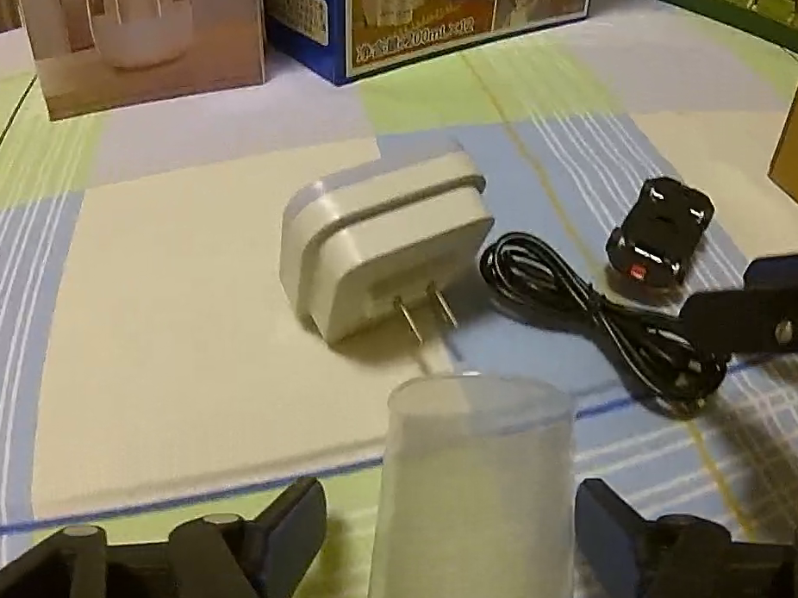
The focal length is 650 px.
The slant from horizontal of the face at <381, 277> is 79°.
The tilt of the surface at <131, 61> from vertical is 1°.
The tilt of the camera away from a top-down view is 44°.
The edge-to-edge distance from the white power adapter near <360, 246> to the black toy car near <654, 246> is 5.7 cm.
